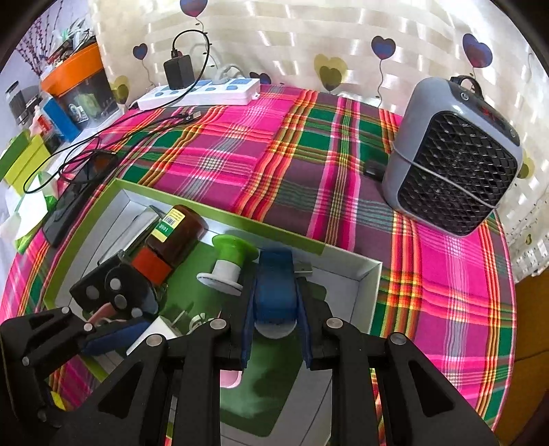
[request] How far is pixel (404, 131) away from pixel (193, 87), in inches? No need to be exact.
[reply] 13 in.
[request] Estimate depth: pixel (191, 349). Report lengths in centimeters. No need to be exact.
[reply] 6 cm.
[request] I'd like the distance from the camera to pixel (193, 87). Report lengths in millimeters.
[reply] 282 mm.
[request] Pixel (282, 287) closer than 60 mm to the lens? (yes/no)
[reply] No.
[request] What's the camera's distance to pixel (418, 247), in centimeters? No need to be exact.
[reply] 16 cm.
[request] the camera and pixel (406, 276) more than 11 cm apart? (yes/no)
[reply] Yes.
